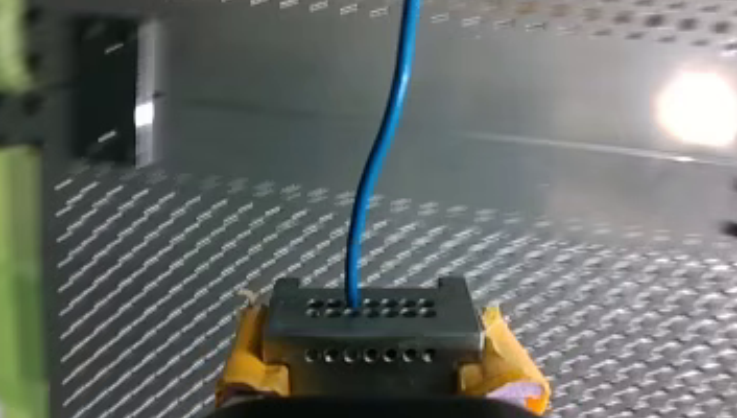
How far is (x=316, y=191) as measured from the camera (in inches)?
17.77

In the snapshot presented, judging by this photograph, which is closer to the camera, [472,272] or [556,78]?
[556,78]

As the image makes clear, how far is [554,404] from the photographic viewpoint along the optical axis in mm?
472

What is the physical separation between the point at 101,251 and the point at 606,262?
374mm

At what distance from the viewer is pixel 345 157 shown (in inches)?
17.46

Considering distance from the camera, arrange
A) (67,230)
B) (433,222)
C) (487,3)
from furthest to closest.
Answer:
1. (67,230)
2. (433,222)
3. (487,3)

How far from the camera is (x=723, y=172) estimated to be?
41.9 centimetres

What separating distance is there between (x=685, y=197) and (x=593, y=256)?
6.9cm

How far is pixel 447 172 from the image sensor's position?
438 mm

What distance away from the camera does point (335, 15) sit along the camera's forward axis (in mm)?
422

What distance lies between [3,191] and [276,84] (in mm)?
229

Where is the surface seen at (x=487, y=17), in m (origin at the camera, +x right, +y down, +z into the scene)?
(0.076, -0.122, 0.412)

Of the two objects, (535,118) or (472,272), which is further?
(472,272)

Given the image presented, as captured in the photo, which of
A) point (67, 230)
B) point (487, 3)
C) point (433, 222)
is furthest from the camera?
point (67, 230)

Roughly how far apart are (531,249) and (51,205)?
0.358m

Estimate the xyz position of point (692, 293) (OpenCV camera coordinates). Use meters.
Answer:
(0.225, 0.059, 0.441)

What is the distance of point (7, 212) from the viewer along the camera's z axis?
0.480 m

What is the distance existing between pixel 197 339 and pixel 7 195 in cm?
18.0

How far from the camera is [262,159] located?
45.0 cm

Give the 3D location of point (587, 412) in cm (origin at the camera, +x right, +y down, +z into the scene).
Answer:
(16.5, 15.3, 47.1)

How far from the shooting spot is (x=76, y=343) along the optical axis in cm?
50.2

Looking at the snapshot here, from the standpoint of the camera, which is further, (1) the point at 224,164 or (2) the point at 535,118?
(1) the point at 224,164

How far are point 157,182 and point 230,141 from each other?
0.214 feet
